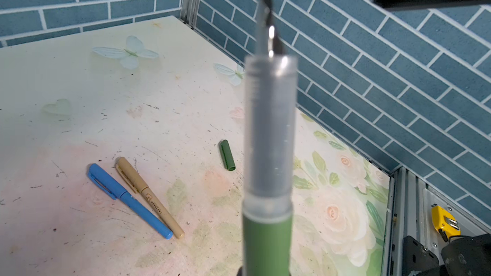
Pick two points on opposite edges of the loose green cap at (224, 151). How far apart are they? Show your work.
Real size ≈ 5.8 cm
Opposite edges: (221, 140), (231, 171)
Size in the image = √((231 - 221)² + (171 - 140)²) = 33 px
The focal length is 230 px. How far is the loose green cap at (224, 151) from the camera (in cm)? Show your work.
Distance from the camera = focal length × real size / size in the image = 230 × 5.8 / 33 = 40.4 cm
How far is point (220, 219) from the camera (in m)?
0.336
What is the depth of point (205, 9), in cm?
65.4
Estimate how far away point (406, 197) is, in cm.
53.0
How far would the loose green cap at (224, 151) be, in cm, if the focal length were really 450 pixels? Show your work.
Distance from the camera = focal length × real size / size in the image = 450 × 5.8 / 33 = 79.1 cm
